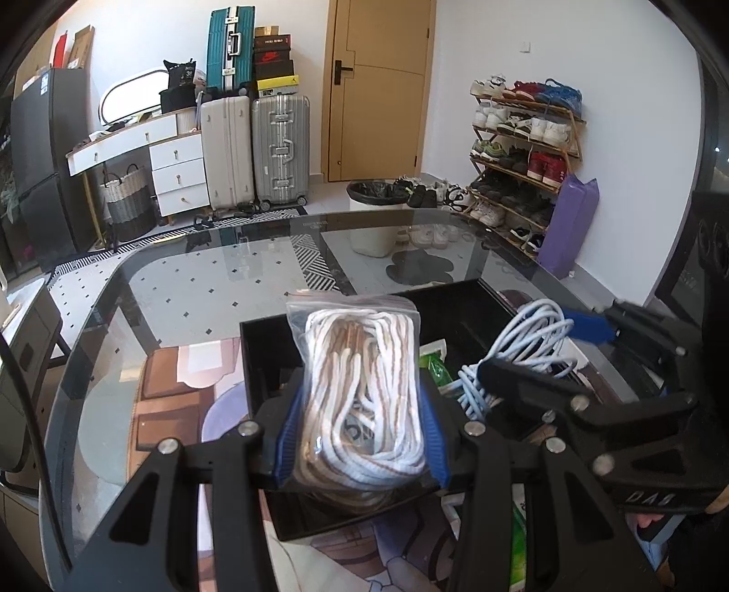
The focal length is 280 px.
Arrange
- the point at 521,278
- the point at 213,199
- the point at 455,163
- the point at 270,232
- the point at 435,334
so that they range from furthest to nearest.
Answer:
the point at 455,163
the point at 213,199
the point at 270,232
the point at 521,278
the point at 435,334

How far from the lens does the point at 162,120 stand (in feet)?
3.353

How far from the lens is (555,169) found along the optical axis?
3.341ft

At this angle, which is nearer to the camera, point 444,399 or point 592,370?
point 444,399

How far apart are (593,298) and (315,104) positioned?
226.8cm

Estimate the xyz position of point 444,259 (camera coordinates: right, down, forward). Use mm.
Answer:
(120, -64, 397)

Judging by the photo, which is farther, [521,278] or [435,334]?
[521,278]

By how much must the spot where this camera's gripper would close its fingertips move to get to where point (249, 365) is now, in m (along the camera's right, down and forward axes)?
(-0.060, -0.002, 0.006)

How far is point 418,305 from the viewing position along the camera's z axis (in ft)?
0.626

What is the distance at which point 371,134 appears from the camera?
6.644ft

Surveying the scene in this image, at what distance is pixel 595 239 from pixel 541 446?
5.279ft

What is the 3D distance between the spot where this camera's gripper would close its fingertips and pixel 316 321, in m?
0.034

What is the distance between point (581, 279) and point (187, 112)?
96.31 inches

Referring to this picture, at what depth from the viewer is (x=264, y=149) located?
1.405m

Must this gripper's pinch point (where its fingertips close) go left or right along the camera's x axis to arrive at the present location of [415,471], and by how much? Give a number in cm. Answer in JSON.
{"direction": "right", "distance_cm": 2.0}

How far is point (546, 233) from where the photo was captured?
115.7 centimetres

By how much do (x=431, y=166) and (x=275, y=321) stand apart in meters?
2.532

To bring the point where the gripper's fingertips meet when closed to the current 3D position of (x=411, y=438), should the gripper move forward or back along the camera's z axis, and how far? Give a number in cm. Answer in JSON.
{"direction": "back", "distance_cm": 3.4}

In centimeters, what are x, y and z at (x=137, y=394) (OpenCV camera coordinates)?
(-19.4, 7.9, 17.3)

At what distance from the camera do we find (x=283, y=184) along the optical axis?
5.168 ft

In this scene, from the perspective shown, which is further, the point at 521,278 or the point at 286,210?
the point at 286,210

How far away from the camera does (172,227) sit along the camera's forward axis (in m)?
1.457

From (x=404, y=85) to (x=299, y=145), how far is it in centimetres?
119.8

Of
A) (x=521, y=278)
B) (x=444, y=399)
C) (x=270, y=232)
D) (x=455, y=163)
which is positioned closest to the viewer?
(x=444, y=399)

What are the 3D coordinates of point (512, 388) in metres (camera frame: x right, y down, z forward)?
(0.063, 0.036, 0.101)

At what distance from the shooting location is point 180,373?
0.652ft

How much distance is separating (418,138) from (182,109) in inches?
76.85
